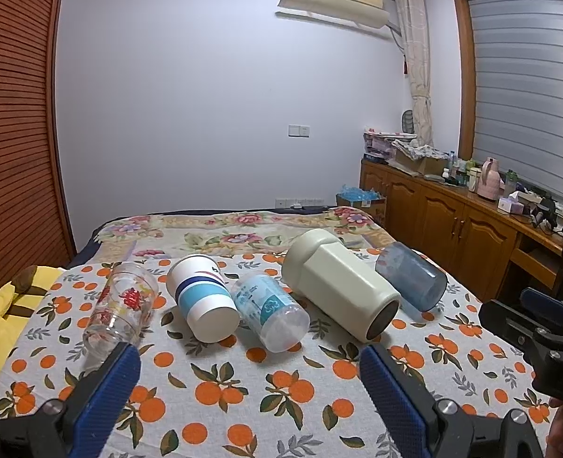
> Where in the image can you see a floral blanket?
<234, 231>
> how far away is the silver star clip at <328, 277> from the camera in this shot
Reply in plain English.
There isn't a silver star clip in this view.
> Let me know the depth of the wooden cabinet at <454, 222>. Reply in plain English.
The wooden cabinet at <454, 222> lies at roughly 147.1 cm from the camera.
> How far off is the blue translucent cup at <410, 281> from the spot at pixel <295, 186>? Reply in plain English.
The segment joining the spot at pixel <295, 186> and the blue translucent cup at <410, 281> has a length of 208.8 cm.
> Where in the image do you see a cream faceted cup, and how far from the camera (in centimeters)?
<340, 283>, 30.5 cm
